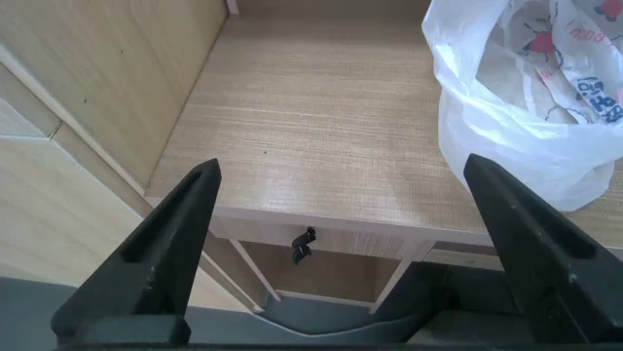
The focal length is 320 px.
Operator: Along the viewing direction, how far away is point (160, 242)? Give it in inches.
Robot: 3.4in
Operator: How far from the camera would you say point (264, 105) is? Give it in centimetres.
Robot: 37.5cm
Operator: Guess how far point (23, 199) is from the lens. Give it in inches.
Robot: 12.8in
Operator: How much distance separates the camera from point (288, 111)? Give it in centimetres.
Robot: 36.9cm
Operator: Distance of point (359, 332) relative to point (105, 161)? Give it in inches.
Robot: 31.1in
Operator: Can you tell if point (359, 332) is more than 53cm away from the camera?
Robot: yes
